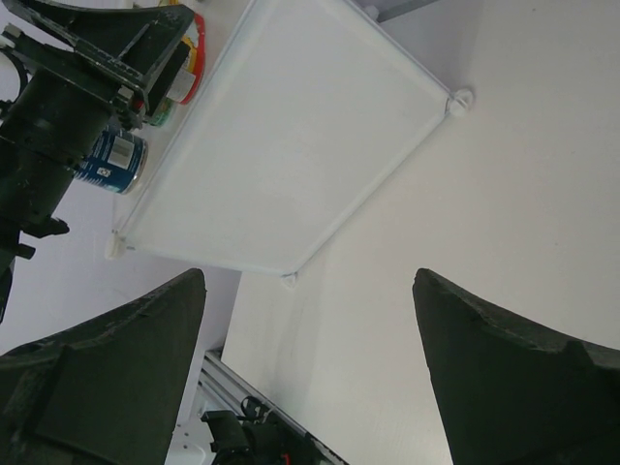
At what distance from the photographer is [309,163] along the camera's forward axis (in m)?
0.501

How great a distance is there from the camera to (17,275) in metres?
0.629

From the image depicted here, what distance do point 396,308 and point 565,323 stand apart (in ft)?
0.659

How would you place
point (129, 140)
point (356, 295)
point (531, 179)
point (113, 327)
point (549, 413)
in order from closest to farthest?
point (549, 413), point (113, 327), point (531, 179), point (129, 140), point (356, 295)

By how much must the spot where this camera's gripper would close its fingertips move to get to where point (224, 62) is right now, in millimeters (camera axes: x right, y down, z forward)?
(-85, -183, 219)

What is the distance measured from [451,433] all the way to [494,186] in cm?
40.8

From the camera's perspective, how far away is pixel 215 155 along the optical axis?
1.456 ft

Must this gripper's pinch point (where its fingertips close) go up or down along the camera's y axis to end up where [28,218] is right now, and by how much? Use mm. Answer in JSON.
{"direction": "up", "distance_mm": 27}

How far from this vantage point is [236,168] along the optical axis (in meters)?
0.468

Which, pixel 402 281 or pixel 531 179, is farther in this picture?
pixel 402 281

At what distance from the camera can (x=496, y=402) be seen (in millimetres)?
81

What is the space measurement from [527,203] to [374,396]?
1.036 ft

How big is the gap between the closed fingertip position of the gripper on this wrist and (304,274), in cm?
53.0

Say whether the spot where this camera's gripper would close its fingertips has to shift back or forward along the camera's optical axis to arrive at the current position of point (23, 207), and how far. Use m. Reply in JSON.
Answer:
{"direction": "forward", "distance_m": 0.124}

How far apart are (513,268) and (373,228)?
0.701 feet

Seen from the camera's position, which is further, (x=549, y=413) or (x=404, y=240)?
(x=404, y=240)

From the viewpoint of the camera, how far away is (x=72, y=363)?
6.8 cm

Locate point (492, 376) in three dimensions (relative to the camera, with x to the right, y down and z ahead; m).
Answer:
(0.039, 0.032, 0.083)

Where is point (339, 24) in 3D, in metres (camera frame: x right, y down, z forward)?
(0.026, -0.208, 0.376)

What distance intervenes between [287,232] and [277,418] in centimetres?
31.8

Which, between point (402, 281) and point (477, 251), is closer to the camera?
point (477, 251)

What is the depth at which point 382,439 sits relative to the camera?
0.494 metres

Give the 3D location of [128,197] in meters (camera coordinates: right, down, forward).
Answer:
(-0.251, -0.048, 0.512)

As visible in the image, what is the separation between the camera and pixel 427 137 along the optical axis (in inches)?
21.32

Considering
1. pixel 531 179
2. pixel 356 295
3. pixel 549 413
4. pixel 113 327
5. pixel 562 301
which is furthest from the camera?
pixel 356 295

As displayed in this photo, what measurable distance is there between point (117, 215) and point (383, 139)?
37.7cm

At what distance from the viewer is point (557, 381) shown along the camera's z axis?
6.1 centimetres
